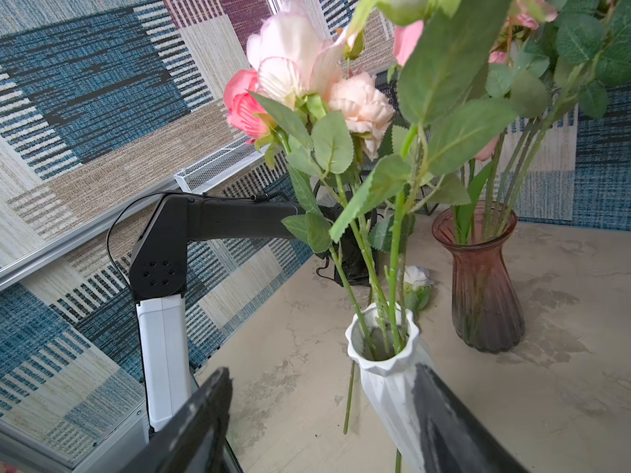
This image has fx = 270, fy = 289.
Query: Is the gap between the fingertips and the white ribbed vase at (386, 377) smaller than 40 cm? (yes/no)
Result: yes
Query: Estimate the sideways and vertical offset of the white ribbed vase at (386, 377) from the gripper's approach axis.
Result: right by 5.9 cm / down by 12.7 cm
